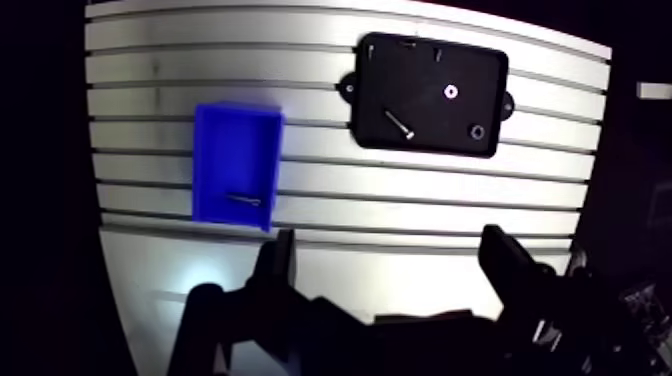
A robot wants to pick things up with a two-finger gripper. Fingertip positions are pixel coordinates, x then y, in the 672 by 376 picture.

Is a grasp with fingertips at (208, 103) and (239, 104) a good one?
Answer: No

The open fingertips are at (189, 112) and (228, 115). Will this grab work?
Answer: No

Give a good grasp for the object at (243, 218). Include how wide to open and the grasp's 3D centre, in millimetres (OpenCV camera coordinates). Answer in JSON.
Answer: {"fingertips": [[185, 166], [223, 172]], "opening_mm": 52, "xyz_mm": [-150, -28, 475]}

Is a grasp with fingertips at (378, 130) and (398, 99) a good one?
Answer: Yes

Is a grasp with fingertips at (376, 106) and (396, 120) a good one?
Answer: No

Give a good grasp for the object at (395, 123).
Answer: [[387, 132], [404, 112]]

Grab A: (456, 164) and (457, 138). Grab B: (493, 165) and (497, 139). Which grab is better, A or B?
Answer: A

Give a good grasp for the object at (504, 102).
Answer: [[432, 161], [435, 136]]

